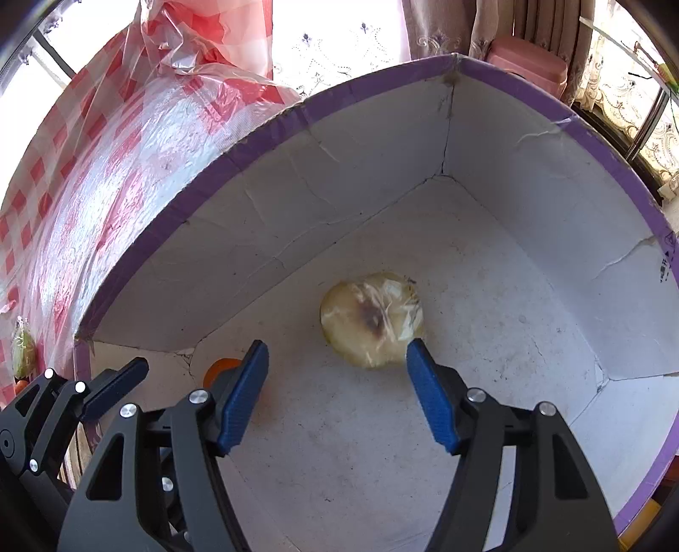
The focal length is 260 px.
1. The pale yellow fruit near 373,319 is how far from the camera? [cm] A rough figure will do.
Around 15 centimetres
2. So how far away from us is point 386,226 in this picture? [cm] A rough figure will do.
Around 20 centimetres
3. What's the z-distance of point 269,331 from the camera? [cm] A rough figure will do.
Around 19 centimetres
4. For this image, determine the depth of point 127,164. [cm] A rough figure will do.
Around 15 centimetres
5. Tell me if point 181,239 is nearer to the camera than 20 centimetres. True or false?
True
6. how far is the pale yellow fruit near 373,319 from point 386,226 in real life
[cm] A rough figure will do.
Around 8 centimetres
